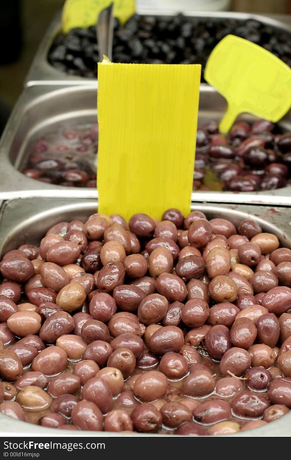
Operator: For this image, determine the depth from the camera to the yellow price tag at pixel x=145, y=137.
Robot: About 23.8 inches from the camera.
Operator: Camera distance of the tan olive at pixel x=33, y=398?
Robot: About 19.5 inches.
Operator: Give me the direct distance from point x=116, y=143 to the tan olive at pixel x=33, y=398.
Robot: About 8.4 inches.
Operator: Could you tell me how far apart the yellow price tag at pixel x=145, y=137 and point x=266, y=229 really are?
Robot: It comes to 5.1 inches.
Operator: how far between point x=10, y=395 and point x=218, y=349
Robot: Roughly 5.6 inches.
